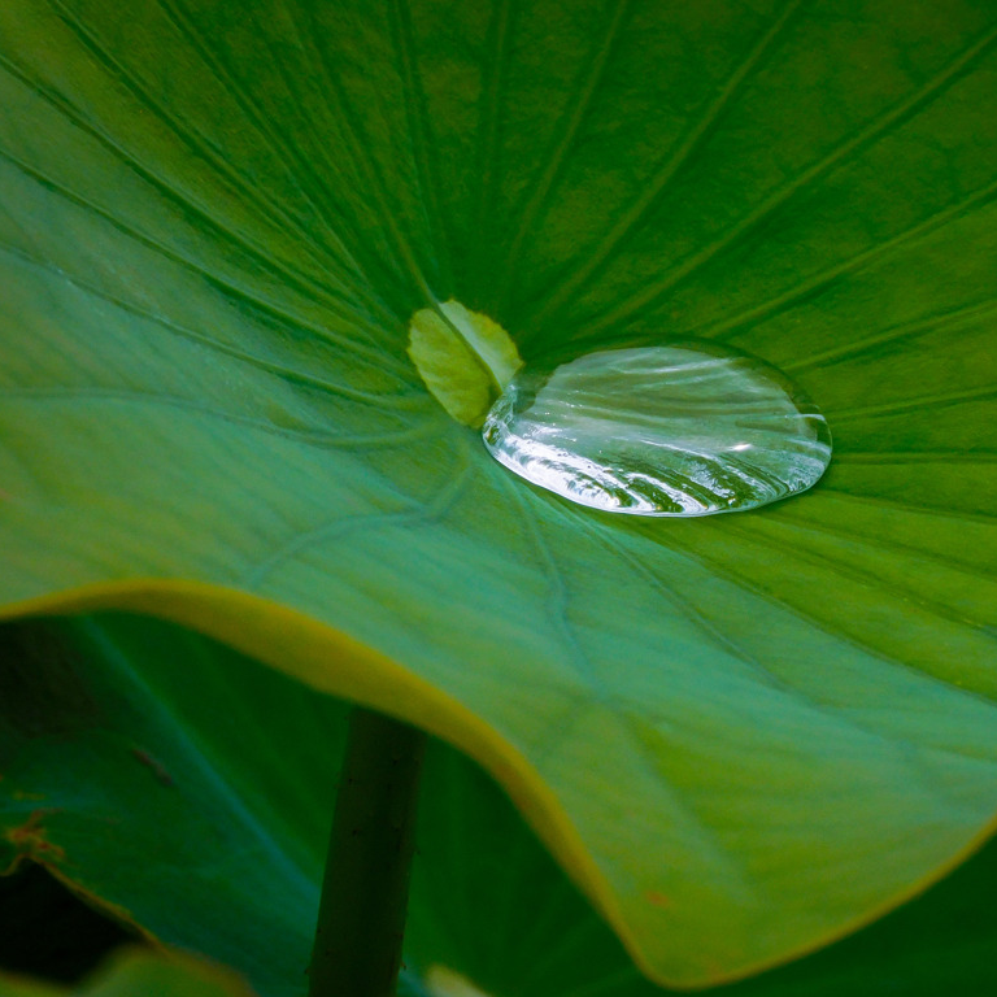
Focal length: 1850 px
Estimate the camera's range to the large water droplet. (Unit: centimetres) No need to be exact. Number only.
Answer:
29
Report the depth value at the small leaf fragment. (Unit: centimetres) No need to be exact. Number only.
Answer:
29
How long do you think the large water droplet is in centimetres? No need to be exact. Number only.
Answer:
5
